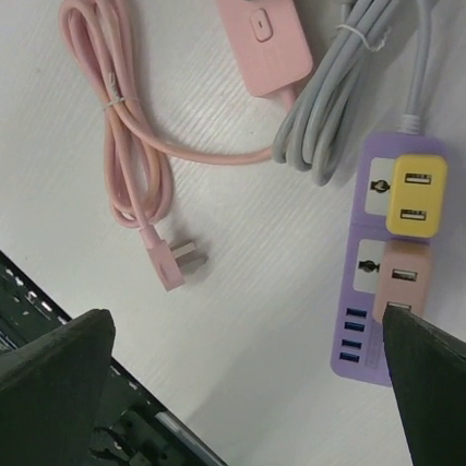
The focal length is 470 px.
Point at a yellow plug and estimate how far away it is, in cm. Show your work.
Pixel: (420, 169)
Edges: (411, 236), (422, 154)
Apparent span = √((422 − 411)² + (236 − 154)²) = 83 px
True span ≈ 4.0 cm
Distance from the camera = focal length × true span ÷ apparent span = 470 × 4.0 ÷ 83 = 22.7 cm
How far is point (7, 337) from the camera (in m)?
0.432
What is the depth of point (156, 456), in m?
0.407
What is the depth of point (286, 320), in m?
0.350
